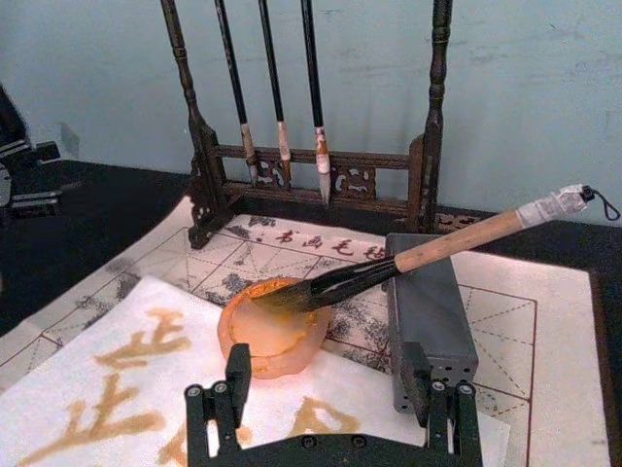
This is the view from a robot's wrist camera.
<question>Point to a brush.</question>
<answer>(432, 251)</answer>
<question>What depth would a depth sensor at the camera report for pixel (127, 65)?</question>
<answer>599 millimetres</answer>
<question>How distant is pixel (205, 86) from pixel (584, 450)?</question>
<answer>563 millimetres</answer>
